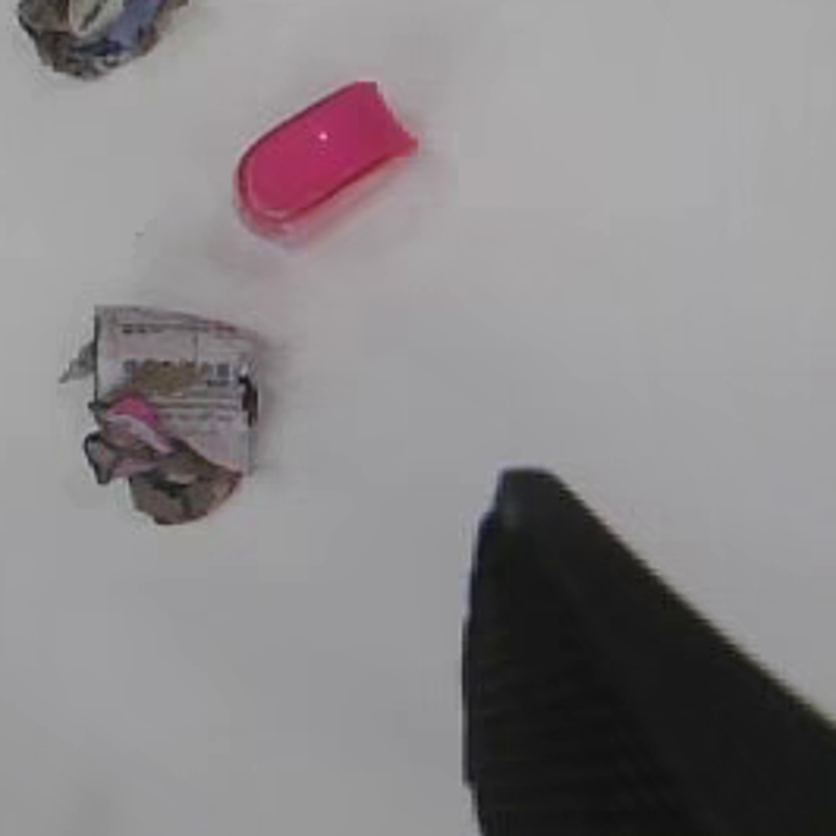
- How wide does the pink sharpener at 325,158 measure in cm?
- 2.1 centimetres.
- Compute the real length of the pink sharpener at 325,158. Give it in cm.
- 3.9 centimetres.
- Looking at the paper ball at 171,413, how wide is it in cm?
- 3.6 centimetres.
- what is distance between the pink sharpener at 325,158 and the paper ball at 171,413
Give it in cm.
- 6.1 centimetres.
